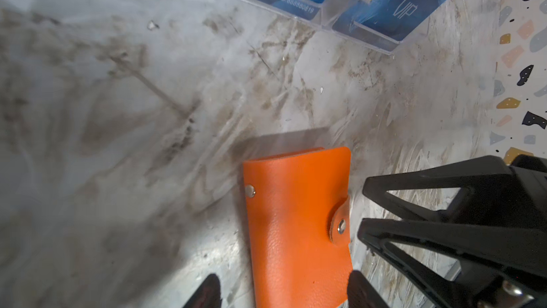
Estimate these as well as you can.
What three-part shift, in the hand's frame, reaches the blue cards at x=400, y=0? Answer in inches. Round it.
3 inches to the right, 4 inches up and 5 inches forward in the hand's frame.
Is the card holder at x=296, y=236 inside 0.7 inches of the manipulator's finger tips?
No.
